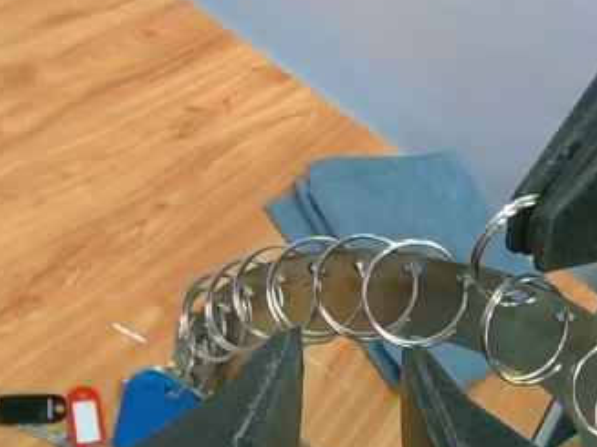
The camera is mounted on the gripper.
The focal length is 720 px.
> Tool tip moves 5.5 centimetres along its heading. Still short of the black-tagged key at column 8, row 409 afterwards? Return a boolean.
true
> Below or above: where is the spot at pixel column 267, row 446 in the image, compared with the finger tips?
below
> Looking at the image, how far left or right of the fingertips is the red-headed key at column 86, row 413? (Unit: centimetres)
17.8 to the left
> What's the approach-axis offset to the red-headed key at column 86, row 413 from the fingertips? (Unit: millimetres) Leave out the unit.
145
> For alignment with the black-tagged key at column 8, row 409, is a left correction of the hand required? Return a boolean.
true
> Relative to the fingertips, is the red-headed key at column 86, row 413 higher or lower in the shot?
lower
